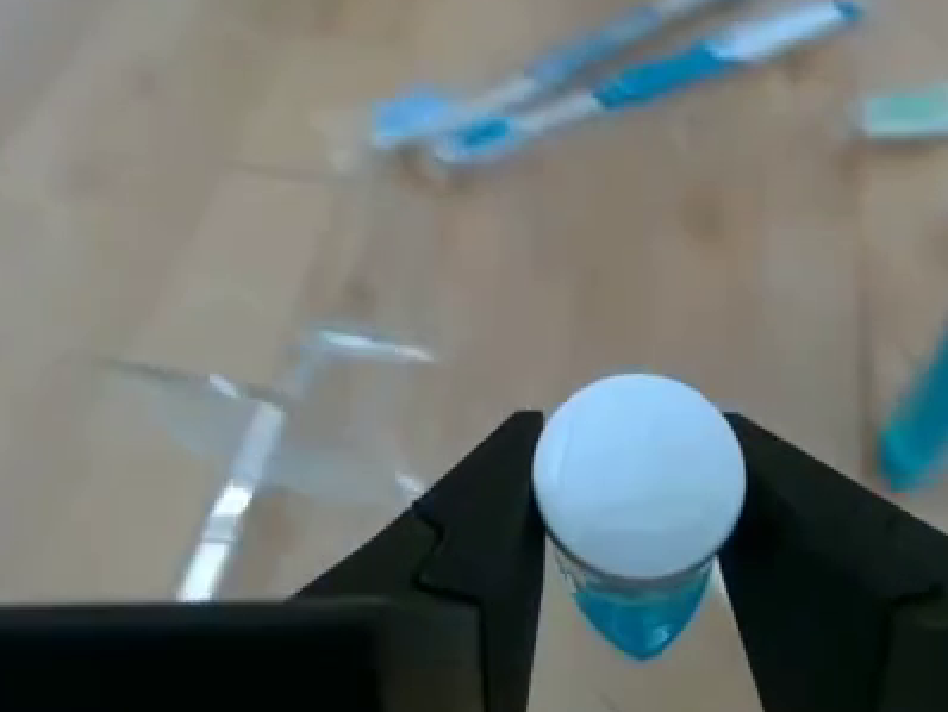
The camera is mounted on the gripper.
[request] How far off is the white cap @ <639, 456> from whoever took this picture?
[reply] 8.1 cm
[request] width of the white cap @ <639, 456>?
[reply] 2.2 cm
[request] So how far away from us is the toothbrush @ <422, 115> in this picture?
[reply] 29.1 cm
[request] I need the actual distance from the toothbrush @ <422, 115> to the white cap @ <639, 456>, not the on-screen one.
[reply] 23.5 cm
